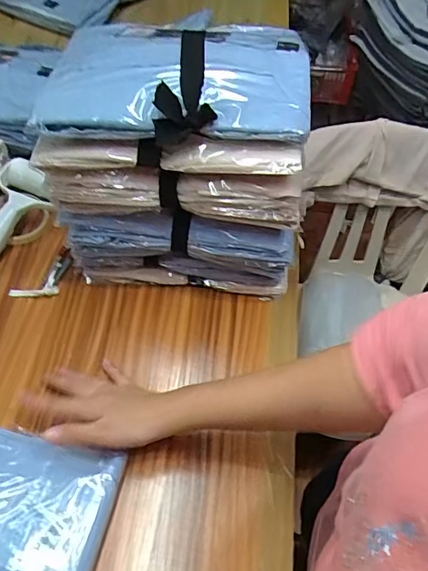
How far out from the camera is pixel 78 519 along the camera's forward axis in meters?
0.427

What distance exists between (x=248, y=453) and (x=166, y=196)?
10.92 inches

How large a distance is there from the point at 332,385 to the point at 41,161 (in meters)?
0.333

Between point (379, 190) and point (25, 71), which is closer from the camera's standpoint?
point (25, 71)

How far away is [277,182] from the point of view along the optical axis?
17.83 inches

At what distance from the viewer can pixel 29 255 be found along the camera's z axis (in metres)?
0.625

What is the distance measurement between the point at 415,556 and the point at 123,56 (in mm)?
471

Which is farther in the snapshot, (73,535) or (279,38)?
(279,38)

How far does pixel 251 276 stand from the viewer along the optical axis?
1.915 ft

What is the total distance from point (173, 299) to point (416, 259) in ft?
2.785

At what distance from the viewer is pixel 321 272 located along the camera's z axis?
120.4 centimetres

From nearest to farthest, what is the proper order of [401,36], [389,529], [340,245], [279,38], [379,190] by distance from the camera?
[389,529]
[279,38]
[379,190]
[340,245]
[401,36]

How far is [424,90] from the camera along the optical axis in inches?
58.92

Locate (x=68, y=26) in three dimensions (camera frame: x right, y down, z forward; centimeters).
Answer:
(-26.7, -47.6, 90.2)

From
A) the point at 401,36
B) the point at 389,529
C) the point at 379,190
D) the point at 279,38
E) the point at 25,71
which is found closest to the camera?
the point at 389,529

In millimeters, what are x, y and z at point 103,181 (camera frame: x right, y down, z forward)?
(-108, -102, 477)

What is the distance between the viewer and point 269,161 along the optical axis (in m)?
0.442

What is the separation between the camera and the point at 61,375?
0.515 m

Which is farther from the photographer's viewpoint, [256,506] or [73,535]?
[256,506]

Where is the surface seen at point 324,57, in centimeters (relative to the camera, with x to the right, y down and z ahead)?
(44.0, -91.0, 192.5)

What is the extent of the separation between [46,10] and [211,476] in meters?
0.894

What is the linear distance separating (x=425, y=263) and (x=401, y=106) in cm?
73.1

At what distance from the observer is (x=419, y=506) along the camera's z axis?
0.217 m
